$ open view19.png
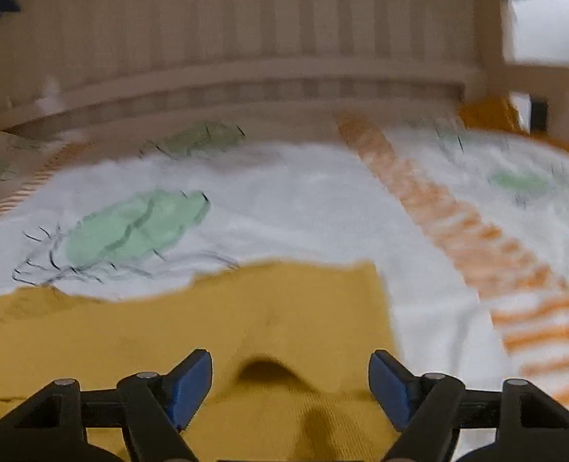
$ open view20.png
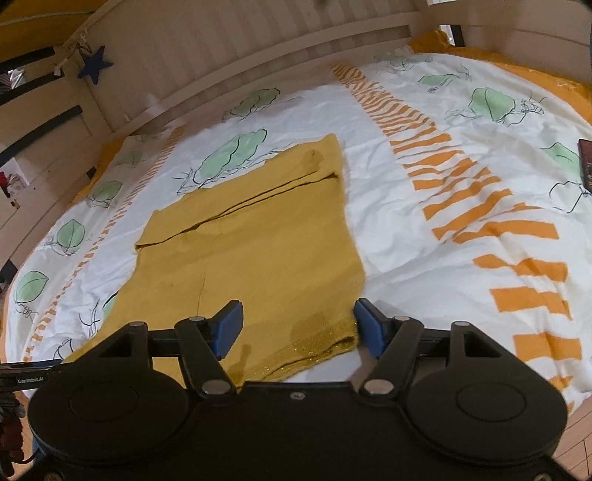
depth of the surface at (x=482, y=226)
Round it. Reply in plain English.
Its depth is about 17 cm.

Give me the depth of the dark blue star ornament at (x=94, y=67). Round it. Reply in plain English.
Approximately 100 cm.

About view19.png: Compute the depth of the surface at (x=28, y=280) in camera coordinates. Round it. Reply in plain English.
Roughly 37 cm from the viewpoint.

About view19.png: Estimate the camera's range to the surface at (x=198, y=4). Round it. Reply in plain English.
Maybe 104 cm.

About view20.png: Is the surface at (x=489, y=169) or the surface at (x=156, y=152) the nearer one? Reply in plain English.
Going with the surface at (x=489, y=169).

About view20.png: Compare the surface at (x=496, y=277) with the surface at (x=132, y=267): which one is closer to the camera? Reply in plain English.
The surface at (x=496, y=277).

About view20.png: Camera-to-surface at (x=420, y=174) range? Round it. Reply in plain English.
Close to 32 cm.

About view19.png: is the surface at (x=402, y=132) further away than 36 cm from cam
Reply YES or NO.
YES

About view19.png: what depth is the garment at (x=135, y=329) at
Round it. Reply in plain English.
Close to 25 cm.

